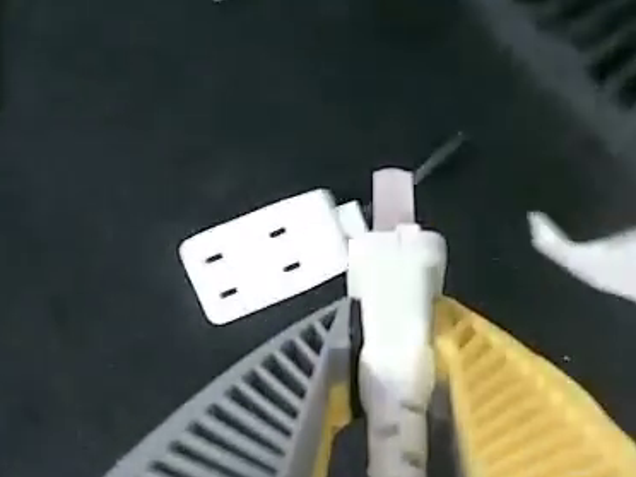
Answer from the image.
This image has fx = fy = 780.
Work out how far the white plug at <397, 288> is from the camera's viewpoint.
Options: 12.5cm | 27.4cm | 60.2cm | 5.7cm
12.5cm
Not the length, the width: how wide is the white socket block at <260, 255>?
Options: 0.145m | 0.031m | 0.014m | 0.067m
0.031m
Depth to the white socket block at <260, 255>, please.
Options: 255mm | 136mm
255mm
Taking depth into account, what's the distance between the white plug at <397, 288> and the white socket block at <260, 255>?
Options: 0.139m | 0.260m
0.139m
